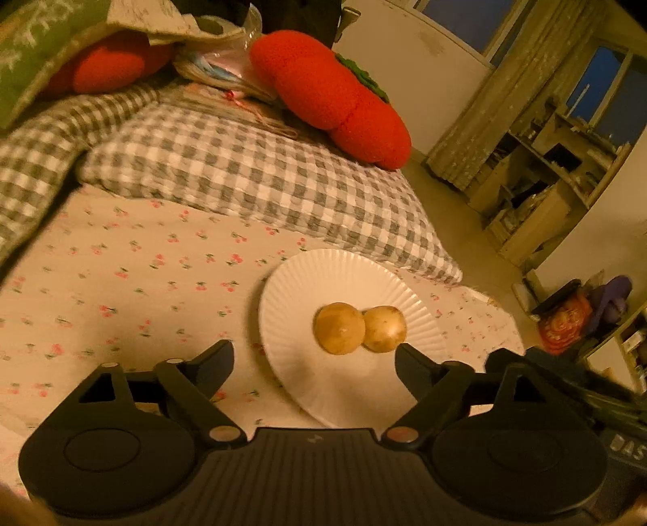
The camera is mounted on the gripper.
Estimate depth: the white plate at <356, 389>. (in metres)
0.276 m
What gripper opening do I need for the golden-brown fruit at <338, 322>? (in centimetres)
4.9 cm
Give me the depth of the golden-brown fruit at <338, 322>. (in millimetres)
282 mm
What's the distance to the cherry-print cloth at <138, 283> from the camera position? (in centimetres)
26.3 cm
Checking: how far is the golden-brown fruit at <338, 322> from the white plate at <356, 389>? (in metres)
0.069 m
